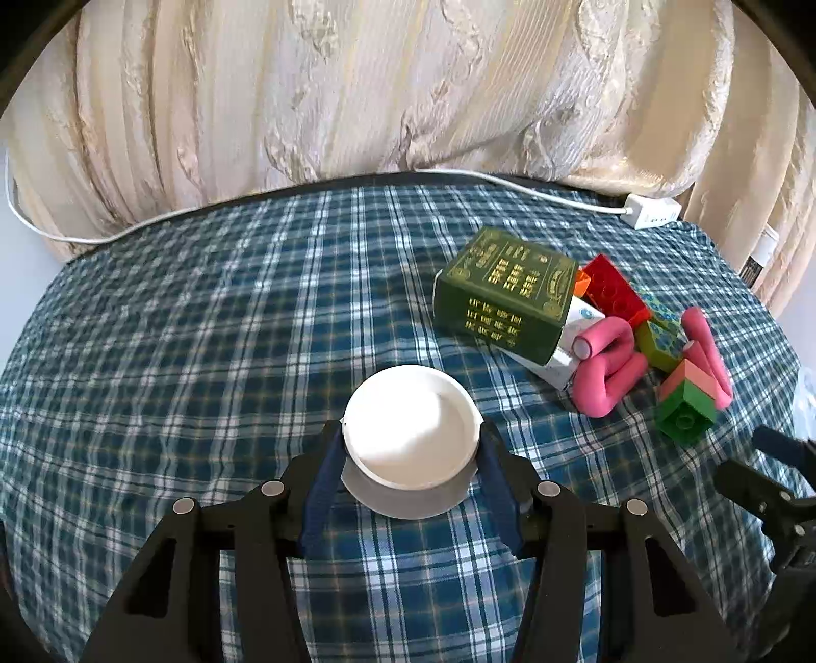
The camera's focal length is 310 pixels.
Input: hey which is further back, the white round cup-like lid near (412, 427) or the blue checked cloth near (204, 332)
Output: the blue checked cloth
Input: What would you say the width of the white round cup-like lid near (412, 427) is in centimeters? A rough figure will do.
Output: around 5 cm
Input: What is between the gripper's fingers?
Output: A round white object.
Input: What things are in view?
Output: A round white object held by black gripper fingers, a dark green box, pink bent pieces, colourful toy blocks, a white cable, a checked cloth and a cream curtain.
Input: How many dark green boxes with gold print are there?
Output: Just one.
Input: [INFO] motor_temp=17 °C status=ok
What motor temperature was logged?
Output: The logged motor temperature was 17 °C.
